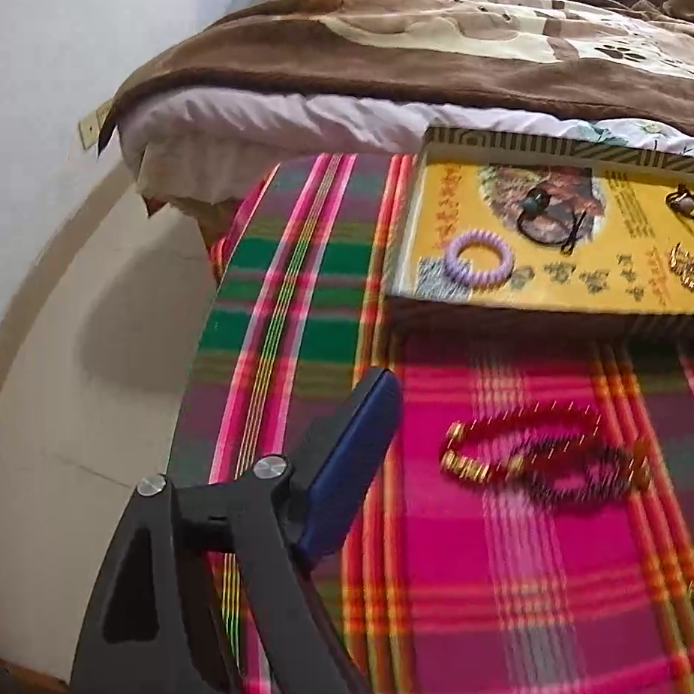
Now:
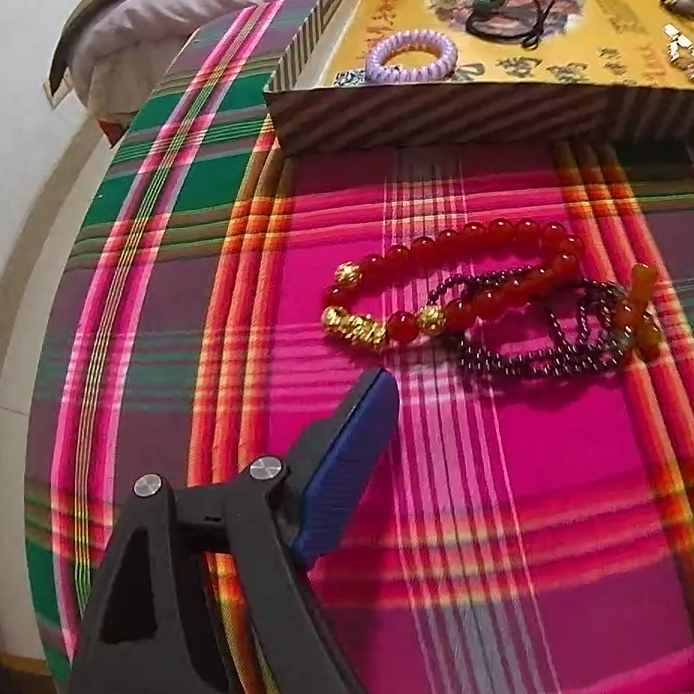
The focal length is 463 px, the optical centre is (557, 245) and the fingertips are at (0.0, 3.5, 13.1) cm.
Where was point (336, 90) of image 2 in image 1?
[442, 302]
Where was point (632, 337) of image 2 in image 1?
[632, 479]
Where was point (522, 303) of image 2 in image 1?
[568, 457]
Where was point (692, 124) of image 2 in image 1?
[681, 331]
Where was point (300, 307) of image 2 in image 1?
[420, 450]
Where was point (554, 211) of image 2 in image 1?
[585, 394]
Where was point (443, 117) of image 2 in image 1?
[512, 323]
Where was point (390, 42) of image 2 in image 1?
[460, 239]
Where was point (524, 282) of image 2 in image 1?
[570, 446]
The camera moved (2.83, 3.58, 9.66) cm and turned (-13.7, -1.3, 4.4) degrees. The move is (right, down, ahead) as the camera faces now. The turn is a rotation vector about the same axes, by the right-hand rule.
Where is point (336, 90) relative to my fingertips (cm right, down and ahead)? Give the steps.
In image 1: (442, 302)
Lens distortion: too large to triangulate
Depth ≈ 16.0 cm
Right of the camera ≈ -8.7 cm
Down from the camera ≈ -6.1 cm
From the fingertips = (right, down, depth) − fingertips = (-8.7, -6.1, 16.0) − (0.0, 3.5, 13.1) = (-8.7, -9.6, 2.9) cm
Between the fingers? no
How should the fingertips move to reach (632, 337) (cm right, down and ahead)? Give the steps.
In image 1: (632, 479)
Lens distortion: too large to triangulate
Depth ≈ 14.1 cm
Right of the camera = (x − centre x) × depth ÷ focal length = (632 − 557) × 14.1 ÷ 463 = 2.3 cm
Down from the camera = (y − centre y) × depth ÷ focal length = (337 − 245) × 14.1 ÷ 463 = 2.8 cm
From the fingertips = (right, down, depth) − fingertips = (2.3, 2.8, 14.1) − (0.0, 3.5, 13.1) = (2.3, -0.7, 1.0) cm
Between the fingers? maybe
